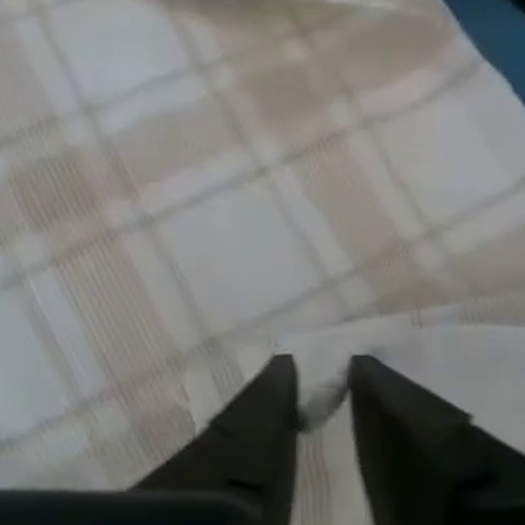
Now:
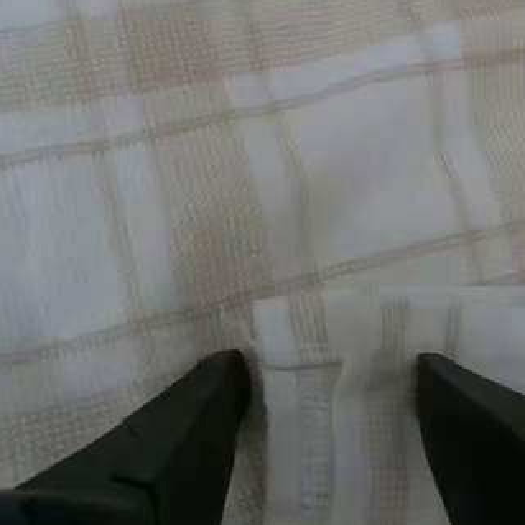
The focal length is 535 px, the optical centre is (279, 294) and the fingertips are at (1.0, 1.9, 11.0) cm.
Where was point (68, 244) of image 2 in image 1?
[8, 359]
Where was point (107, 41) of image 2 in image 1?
[6, 197]
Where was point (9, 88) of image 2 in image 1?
out of view
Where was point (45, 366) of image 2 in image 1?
[7, 457]
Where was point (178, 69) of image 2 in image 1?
[66, 207]
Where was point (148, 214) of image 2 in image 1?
[67, 322]
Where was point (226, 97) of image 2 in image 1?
[107, 220]
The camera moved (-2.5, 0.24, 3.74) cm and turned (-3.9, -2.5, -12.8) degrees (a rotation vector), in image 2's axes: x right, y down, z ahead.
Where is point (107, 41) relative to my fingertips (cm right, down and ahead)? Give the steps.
Match in image 1: (6, 197)
Lens distortion: small
Without the rotation = (6, 197) rotated by (3.9, 2.5, 12.8) degrees = (62, 106)
Disparity in y = 106 - 41 = 65 px
Pixels from centre = 106 - 294 = -188 px
Depth = (focal length × move down - pixels from centre × move ahead) / disparity = (535 × 0.24 - (-188) × 3.74) / 65 = (128.4 - (-703.12)) / 65 = 831.52 / 65 = 12.8 cm
Right of the camera = (x - centre x) × depth / focal length = (107 - 279) × 12.8 / 535 = -4.1 cm
Down from the camera = (y - centre y) × depth / focal length = (41 - 294) × 12.8 / 535 = -6.1 cm
From the fingertips = (right, down, depth) - fingertips = (-4.1, -6.1, 12.8) - (1.0, 1.9, 11.0) = (-5.1, -8.0, 1.8) cm
Is that point where the fingertips would close? no
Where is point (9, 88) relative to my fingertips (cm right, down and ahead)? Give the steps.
Match in image 1: out of view, so can't triangulate
Estimated depth ≈ 11.6 cm
Right of the camera = (x - centre x) × depth / focal length = (9 - 279) × 11.6 / 535 = -5.9 cm
Down from the camera = (y - centre y) × depth / focal length = (88 - 294) × 11.6 / 535 = -4.5 cm
From the fingertips = (right, down, depth) - fingertips = (-5.9, -4.5, 11.6) - (1.0, 1.9, 11.0) = (-6.9, -6.4, 0.6) cm
Is that point where the fingertips would close? no
